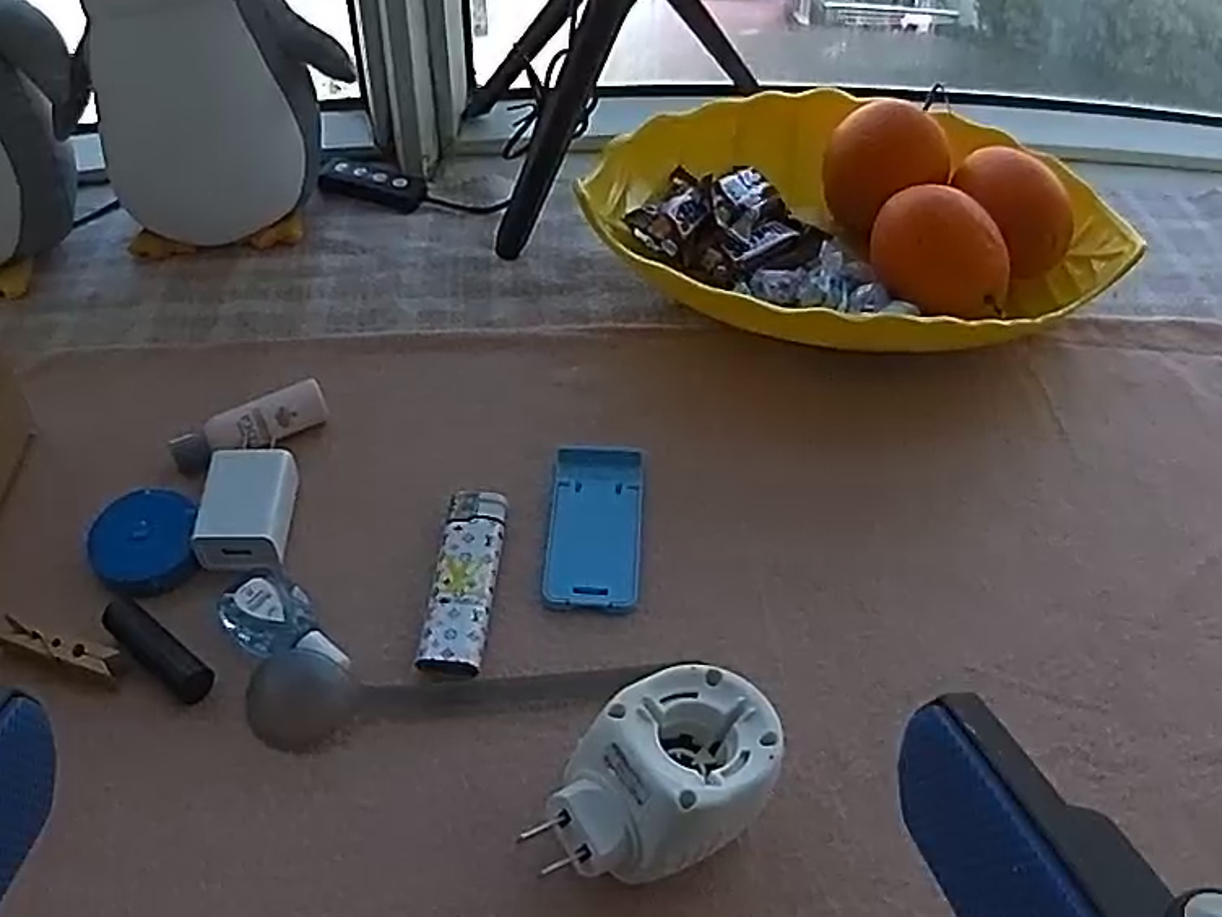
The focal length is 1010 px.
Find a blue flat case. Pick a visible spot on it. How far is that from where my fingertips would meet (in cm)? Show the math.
Where the fingertips would meet: at (481, 680), depth ≈ 12.9 cm
Blue flat case: at (595, 524), depth ≈ 39.8 cm
Forward = object depth − fingertip depth = 39.8 − 12.9 = 26.9 cm
Right of the fingertips ≈ 4.8 cm
Down from the fingertips ≈ 1.2 cm
Total distance = √(forward² + right² + down²) = √(26.9² + 4.8² + 1.2²) = 27.4 cm
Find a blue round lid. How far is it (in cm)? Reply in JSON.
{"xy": [140, 540], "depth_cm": 39.5}
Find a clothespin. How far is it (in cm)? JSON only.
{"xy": [56, 651], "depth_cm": 35.8}
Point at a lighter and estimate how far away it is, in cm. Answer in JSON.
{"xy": [465, 581], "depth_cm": 37.5}
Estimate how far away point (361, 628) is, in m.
0.374
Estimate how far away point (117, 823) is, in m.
0.316
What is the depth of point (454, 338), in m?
0.494
